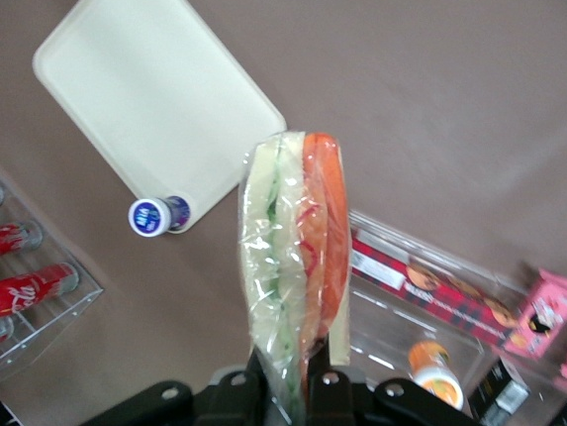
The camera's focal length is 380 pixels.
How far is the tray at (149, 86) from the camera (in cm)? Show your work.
Physical span ≈ 38.3 cm
Edge pixels: (80, 0), (234, 186)
Span in pixels = √((234 - 80)² + (186 - 0)²) = 241 px
Depth = focal length × physical span / span in pixels = 380 × 38.3 / 241 = 60.4 cm
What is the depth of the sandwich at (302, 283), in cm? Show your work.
Physical span ≈ 4.0 cm
Edge pixels: (243, 283), (346, 283)
Span in pixels = 346 - 243 = 103 px
Depth = focal length × physical span / span in pixels = 380 × 4.0 / 103 = 14.8 cm
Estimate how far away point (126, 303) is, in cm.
65.2
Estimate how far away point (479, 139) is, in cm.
53.5
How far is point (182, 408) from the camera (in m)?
0.102
